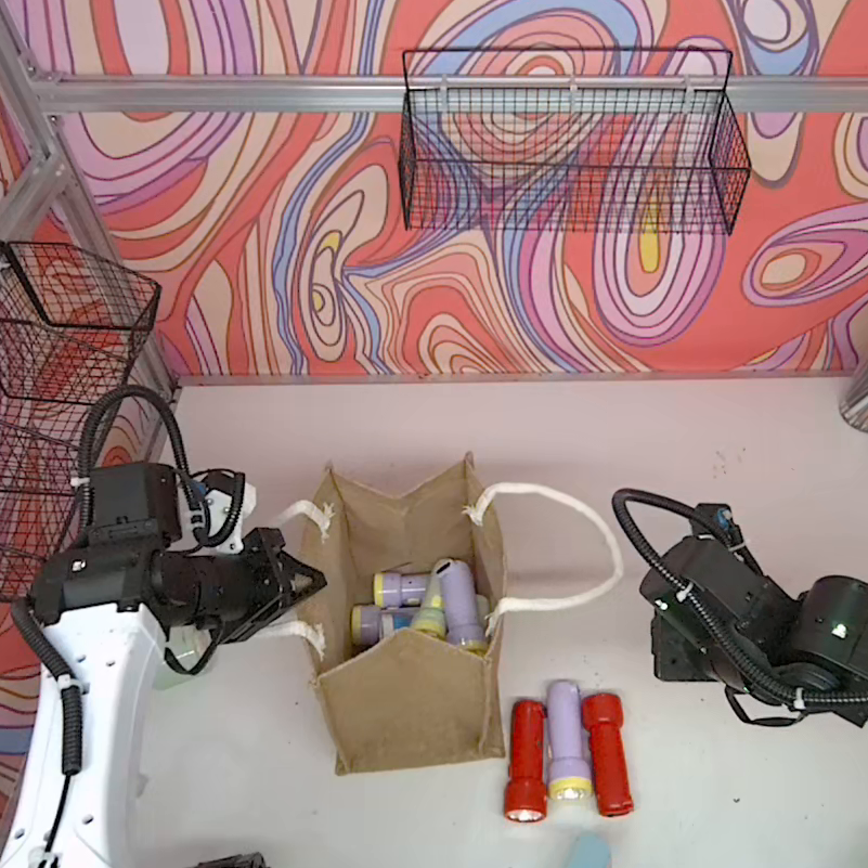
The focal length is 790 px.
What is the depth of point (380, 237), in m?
1.08
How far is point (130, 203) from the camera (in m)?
1.02
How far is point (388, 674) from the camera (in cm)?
70.6
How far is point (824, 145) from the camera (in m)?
0.99
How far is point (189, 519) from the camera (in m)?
0.69
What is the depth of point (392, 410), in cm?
131.5
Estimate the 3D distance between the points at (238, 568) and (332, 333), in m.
0.60
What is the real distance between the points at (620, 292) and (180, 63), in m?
0.63
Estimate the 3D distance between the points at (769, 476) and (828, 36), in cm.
54.7
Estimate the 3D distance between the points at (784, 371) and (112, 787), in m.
1.10
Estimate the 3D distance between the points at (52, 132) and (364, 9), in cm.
39.3
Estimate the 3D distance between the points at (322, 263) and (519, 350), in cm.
32.3
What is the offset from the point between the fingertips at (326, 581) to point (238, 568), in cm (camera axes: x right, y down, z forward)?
-5.1, -2.6, -9.8
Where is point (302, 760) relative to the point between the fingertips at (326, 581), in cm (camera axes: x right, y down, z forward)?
-4.9, 21.0, 10.0
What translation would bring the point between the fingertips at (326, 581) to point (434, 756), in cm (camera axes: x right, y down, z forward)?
9.5, 20.1, 8.5
